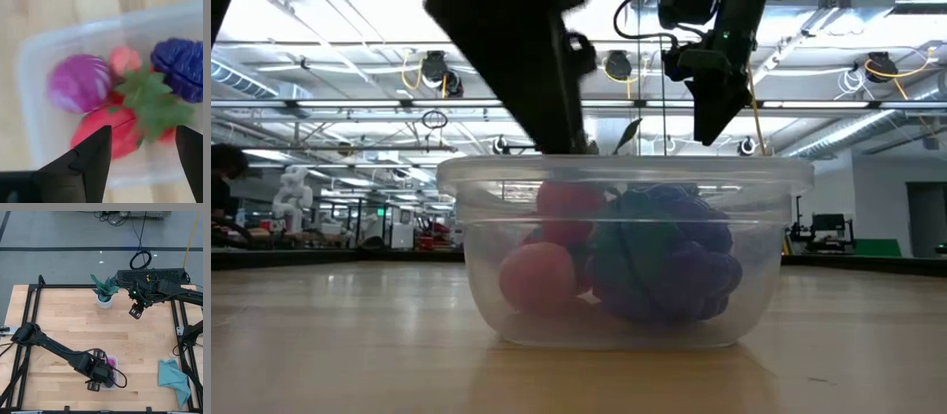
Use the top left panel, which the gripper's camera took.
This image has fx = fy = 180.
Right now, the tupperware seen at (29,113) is 14.4 cm from the gripper tips.
